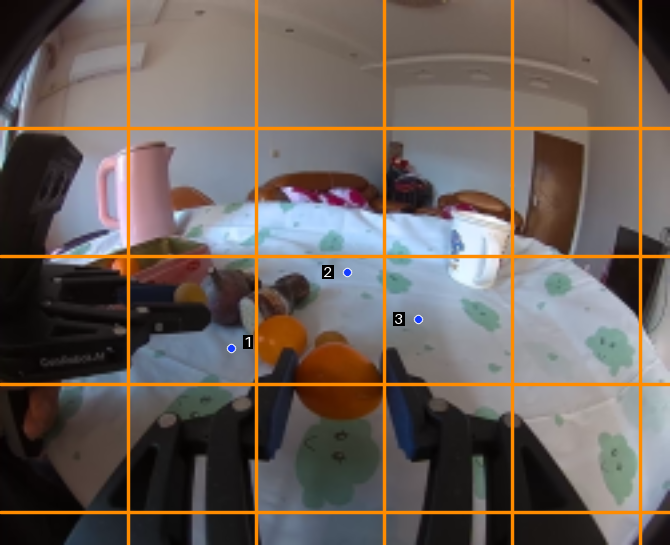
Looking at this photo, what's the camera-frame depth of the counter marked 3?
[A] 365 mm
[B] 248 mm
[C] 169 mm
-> B
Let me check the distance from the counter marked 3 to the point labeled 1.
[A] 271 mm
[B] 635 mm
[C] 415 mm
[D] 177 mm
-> D
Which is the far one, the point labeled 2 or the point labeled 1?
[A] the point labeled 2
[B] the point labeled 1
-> A
